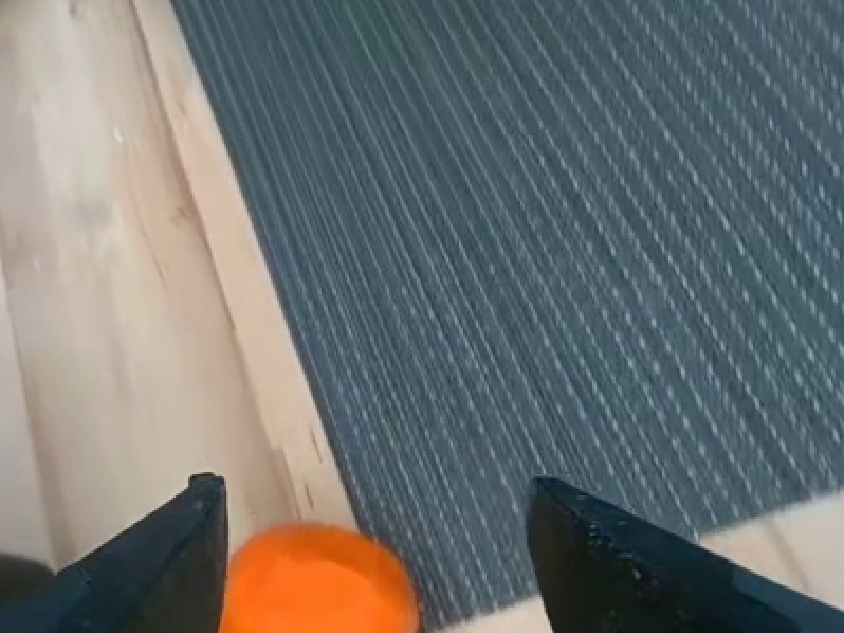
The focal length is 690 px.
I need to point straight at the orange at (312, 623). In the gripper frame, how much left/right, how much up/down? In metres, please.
left 0.014 m / down 0.088 m

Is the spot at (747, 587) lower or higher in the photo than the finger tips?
lower

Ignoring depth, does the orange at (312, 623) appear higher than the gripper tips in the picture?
no

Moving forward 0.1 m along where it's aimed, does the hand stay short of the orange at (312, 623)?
no

